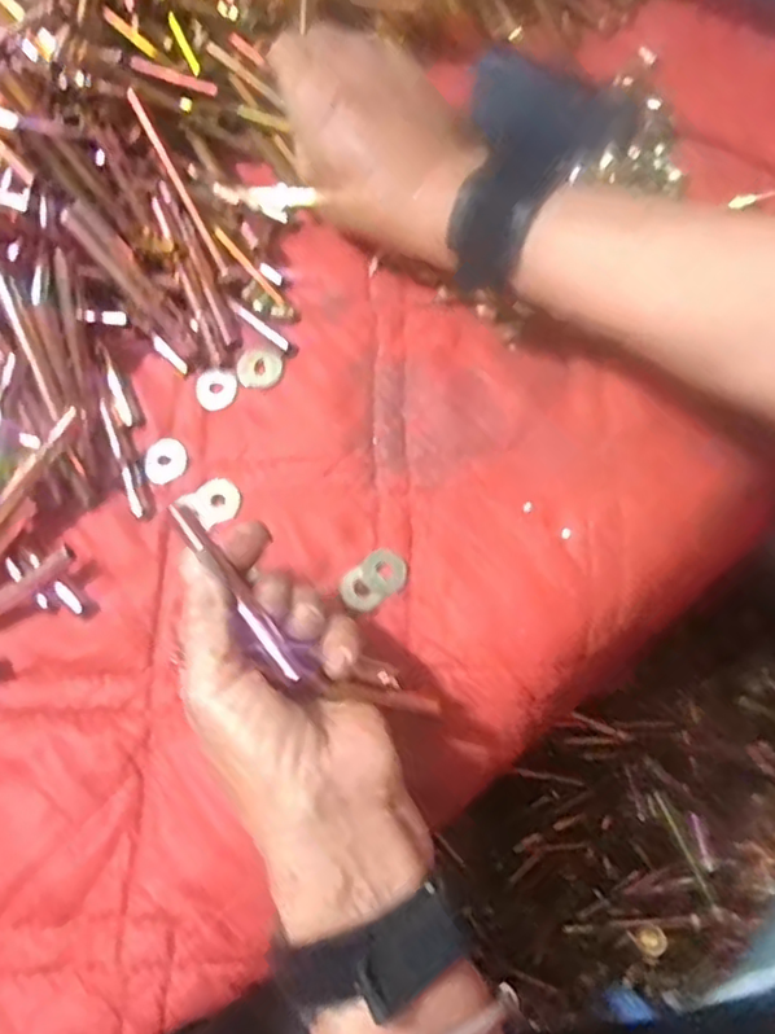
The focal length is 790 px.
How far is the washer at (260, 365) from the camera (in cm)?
42.0
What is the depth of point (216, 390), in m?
0.419
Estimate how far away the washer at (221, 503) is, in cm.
40.1
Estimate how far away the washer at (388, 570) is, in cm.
38.0
